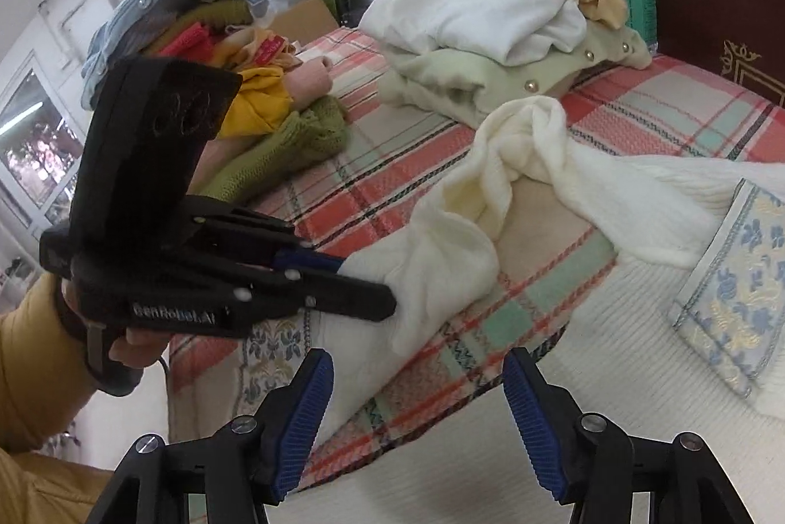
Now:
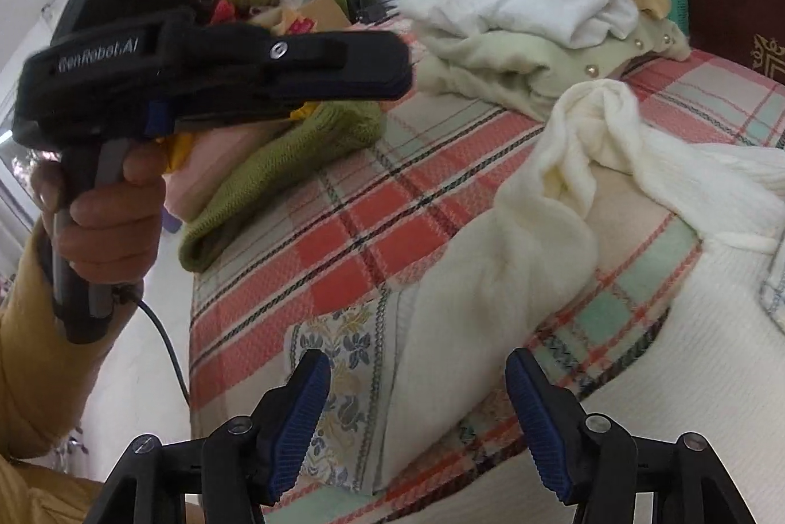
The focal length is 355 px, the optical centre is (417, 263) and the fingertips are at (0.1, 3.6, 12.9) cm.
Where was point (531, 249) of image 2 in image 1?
[432, 260]
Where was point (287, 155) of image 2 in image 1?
[256, 167]
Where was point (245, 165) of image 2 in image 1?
[220, 175]
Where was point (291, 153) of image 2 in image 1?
[259, 166]
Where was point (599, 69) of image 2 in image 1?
[539, 84]
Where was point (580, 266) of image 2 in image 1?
[478, 276]
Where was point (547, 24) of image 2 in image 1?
[485, 44]
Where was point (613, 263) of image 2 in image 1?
[524, 274]
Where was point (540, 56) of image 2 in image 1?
[477, 75]
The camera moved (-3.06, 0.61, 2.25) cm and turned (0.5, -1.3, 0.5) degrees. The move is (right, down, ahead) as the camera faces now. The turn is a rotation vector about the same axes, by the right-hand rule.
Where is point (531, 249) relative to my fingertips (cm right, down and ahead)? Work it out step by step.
Same point in image 1: (432, 260)
Lens distortion: small
Corrected for the turn = (432, 260) rotated by (-0.5, 1.3, -0.5) degrees = (440, 263)
Parallax in x = 440 - 531 = -91 px
Pixels from centre = 440 - 417 = 23 px
Depth = (focal length · move right - pixels from centre · move ahead) / parallax = (355 · (-3.06) - 23 · 2.25) / (-91) = (-1086.3 - 51.75) / (-91) = -1138.05 / (-91) = 12.5 cm
Right of the camera = (x - centre x) · depth / focal length = (531 - 417) · 12.5 / 355 = 4.0 cm
Down from the camera = (y - centre y) · depth / focal length = (249 - 263) · 12.5 / 355 = -0.5 cm
From the fingertips = (right, down, depth) - fingertips = (4.0, -0.5, 12.5) - (0.1, 3.6, 12.9) = (3.9, -4.1, -0.4) cm
Between the fingers? no
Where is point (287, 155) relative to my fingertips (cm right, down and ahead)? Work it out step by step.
Same point in image 1: (256, 167)
Lens distortion: too large to triangulate
Estimated depth ≈ 27.1 cm
Right of the camera ≈ -10.8 cm
Down from the camera ≈ -9.0 cm
From the fingertips = (right, down, depth) - fingertips = (-10.8, -9.0, 27.1) - (0.1, 3.6, 12.9) = (-10.9, -12.6, 14.2) cm
Between the fingers? no
